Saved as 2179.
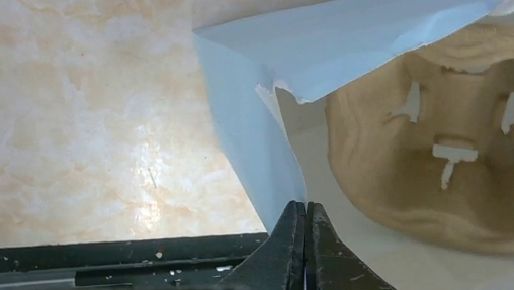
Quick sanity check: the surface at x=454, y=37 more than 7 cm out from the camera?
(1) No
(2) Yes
(2) Yes

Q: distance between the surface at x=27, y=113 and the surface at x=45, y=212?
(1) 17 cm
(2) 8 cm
(2) 8 cm

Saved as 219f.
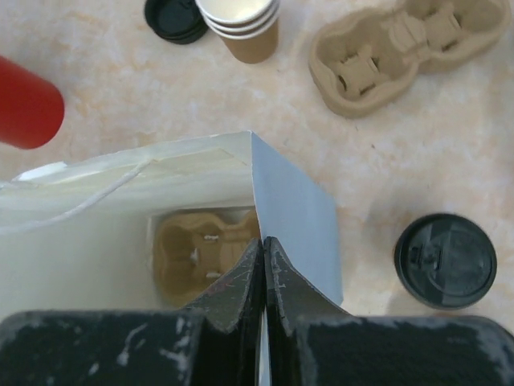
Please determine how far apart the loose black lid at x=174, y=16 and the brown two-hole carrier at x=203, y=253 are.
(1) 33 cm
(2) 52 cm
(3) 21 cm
(1) 33 cm

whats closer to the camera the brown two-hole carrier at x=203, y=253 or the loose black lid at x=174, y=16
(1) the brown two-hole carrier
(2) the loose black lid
(1) the brown two-hole carrier

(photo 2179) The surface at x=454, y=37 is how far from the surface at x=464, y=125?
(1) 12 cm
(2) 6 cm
(2) 6 cm

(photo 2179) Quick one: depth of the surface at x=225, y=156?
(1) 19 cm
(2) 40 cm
(2) 40 cm

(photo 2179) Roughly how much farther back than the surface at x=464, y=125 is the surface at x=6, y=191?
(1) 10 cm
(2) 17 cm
(2) 17 cm

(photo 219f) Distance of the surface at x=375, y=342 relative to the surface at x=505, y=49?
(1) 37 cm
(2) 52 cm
(2) 52 cm

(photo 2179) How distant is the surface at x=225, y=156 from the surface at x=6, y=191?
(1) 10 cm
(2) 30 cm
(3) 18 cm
(3) 18 cm

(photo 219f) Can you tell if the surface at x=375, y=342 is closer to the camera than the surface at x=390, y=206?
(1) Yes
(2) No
(1) Yes

